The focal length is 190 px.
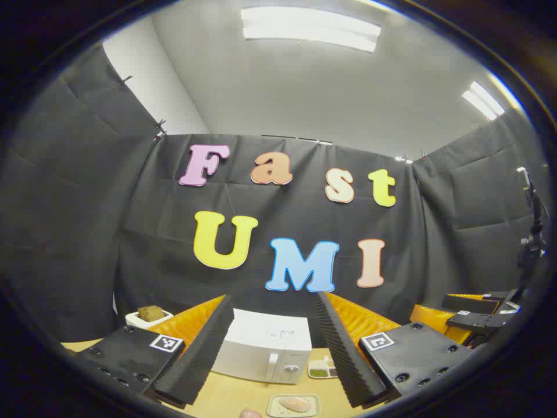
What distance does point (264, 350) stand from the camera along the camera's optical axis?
1.323ft

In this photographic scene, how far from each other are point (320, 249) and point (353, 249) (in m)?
0.201

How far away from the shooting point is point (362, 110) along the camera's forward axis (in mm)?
2061

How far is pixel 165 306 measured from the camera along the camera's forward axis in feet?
2.422

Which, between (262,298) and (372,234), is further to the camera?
(372,234)

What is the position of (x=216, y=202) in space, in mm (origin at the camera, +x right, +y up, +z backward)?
(-359, 41, -1035)

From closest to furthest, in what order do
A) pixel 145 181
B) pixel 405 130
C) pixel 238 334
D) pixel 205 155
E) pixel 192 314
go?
pixel 192 314, pixel 238 334, pixel 145 181, pixel 205 155, pixel 405 130

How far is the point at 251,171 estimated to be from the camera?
114.7 centimetres

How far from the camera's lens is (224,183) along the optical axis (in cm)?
109.4

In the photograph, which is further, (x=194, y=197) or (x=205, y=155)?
(x=205, y=155)

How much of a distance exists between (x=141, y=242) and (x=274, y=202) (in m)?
0.841

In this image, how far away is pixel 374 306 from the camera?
0.817 metres

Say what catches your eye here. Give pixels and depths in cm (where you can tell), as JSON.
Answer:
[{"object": "white microwave oven", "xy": [267, 349], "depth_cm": 40.4}, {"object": "dish", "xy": [323, 369]}]

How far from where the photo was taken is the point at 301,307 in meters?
0.842

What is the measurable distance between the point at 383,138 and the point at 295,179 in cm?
226.4

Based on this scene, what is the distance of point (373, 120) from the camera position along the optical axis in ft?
7.085

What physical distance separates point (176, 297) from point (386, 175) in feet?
5.366

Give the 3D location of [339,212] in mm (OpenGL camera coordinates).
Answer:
(365, -21, -1064)
